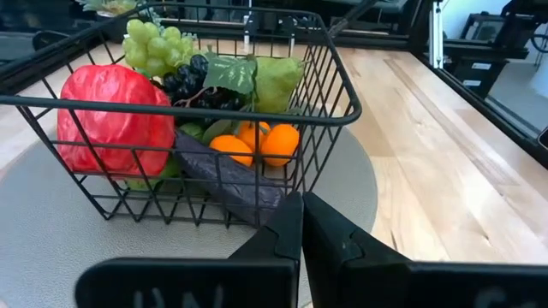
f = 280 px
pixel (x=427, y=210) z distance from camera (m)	0.283
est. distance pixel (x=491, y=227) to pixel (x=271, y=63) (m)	0.289
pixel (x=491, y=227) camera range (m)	0.273
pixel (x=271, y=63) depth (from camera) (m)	0.325
